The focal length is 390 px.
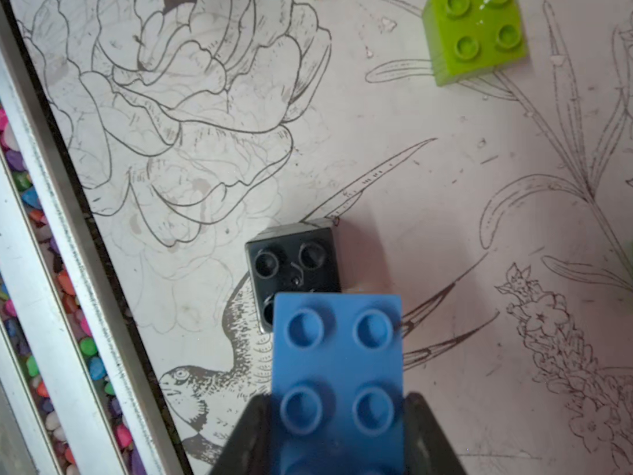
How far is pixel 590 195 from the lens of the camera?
16.5 centimetres

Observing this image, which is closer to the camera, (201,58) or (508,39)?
(508,39)

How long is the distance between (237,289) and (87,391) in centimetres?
8.4

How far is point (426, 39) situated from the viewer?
16.2 centimetres

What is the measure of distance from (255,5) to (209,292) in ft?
0.401

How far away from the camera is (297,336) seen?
0.095 meters

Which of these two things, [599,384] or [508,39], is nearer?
[508,39]

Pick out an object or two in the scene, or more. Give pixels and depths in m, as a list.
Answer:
- long blue brick (337, 398): 0.093 m
- black brick (293, 255): 0.139 m

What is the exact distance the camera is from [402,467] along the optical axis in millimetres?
90

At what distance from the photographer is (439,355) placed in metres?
0.181

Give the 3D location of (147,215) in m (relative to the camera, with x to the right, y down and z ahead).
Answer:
(-0.077, -0.010, 0.183)

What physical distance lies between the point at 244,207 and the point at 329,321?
9.6 centimetres

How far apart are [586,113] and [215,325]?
188 millimetres

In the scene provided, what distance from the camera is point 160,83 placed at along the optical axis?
0.570ft

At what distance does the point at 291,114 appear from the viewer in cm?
17.1

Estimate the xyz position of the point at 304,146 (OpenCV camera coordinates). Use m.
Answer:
(-0.005, -0.039, 0.173)

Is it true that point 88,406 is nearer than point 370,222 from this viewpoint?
No

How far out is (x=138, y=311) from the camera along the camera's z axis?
189 mm
